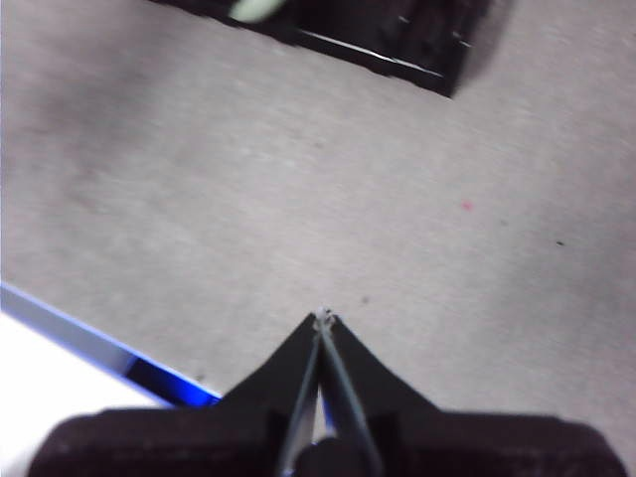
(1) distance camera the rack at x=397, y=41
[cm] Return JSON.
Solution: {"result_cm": 46.2}
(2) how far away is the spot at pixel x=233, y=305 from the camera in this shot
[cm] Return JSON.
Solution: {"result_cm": 41.9}
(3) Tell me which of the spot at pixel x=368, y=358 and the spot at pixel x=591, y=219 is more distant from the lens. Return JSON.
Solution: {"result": "spot at pixel x=591, y=219"}
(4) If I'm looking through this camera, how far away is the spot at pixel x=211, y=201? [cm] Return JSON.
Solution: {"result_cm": 44.9}
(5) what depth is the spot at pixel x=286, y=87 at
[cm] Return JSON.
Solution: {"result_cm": 48.0}
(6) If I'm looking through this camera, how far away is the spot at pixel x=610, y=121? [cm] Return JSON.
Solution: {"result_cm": 44.3}
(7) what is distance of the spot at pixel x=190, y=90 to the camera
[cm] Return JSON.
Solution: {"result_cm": 48.5}
